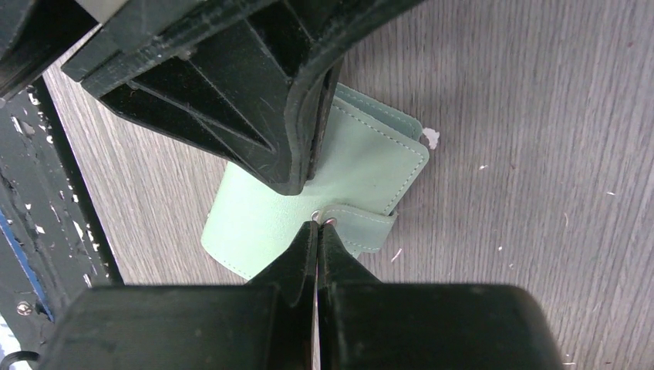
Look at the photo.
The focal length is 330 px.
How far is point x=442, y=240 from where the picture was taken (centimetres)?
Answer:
16.7 centimetres
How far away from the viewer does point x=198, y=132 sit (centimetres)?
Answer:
11.4 centimetres
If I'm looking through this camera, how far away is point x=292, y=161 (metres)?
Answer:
0.111 metres
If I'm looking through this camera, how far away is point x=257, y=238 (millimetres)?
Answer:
162 millimetres
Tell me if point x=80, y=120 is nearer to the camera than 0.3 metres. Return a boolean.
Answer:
true
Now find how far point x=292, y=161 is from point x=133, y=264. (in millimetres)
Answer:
159 millimetres
